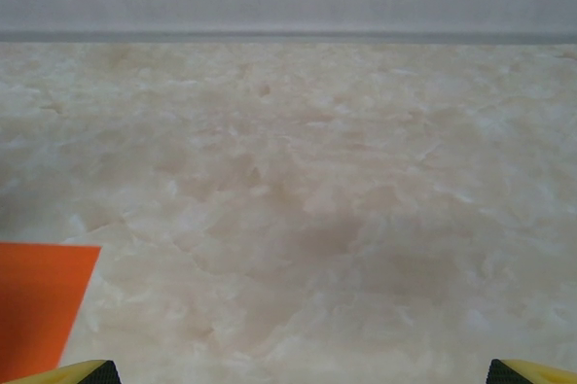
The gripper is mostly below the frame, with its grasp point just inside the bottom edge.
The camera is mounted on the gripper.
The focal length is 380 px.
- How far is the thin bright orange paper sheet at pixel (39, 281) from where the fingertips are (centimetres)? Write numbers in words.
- thirty centimetres
